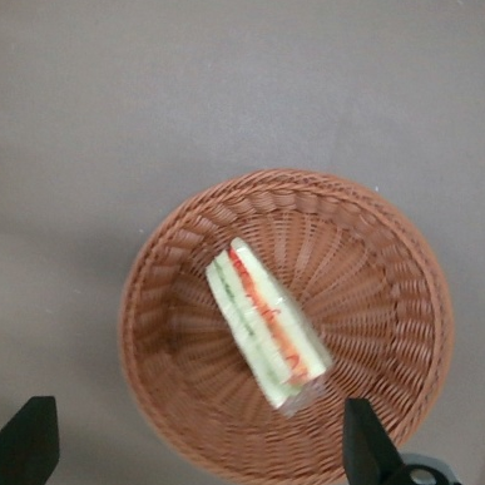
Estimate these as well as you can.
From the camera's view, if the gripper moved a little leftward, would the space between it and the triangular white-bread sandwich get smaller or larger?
larger
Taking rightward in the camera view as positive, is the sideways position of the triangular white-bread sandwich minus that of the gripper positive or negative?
positive
